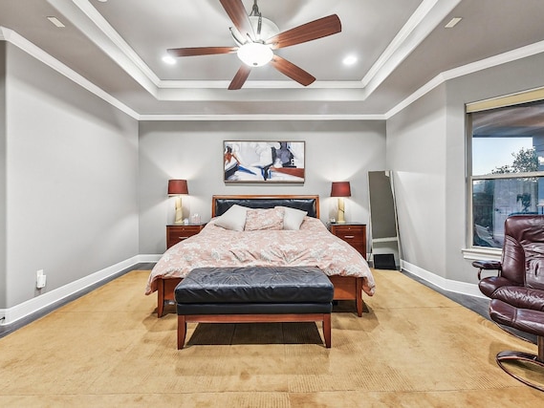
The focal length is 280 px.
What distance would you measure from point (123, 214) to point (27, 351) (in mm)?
2857

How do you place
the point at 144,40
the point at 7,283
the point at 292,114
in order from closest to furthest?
the point at 7,283
the point at 144,40
the point at 292,114

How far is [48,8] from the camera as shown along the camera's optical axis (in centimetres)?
243

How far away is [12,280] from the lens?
2.79 m

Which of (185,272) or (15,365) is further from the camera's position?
(185,272)

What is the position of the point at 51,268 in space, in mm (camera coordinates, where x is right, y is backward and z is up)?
(-2580, -3274, -760)

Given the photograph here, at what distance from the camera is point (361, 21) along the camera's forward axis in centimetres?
301

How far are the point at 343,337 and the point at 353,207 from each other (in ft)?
10.8

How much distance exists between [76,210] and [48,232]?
1.79ft

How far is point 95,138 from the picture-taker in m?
4.11

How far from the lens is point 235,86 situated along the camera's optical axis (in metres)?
3.47

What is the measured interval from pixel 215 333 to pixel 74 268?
7.73 ft

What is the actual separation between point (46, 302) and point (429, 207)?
199 inches

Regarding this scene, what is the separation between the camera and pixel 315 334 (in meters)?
2.51

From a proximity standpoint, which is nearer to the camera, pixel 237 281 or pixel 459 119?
pixel 237 281

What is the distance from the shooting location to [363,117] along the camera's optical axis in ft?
17.8

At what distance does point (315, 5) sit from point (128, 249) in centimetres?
465

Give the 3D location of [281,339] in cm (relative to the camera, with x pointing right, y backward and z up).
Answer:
(8, -243, -118)

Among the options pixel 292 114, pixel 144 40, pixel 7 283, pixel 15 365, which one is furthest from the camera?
pixel 292 114

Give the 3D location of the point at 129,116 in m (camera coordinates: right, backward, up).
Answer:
(-2.58, -5.08, 1.59)

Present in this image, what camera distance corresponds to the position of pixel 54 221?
10.9 feet

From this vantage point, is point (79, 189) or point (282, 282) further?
point (79, 189)

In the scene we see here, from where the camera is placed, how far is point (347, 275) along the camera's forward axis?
9.57 ft
